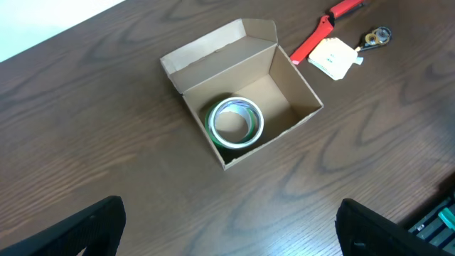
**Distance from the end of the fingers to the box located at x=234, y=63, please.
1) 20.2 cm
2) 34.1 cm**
2

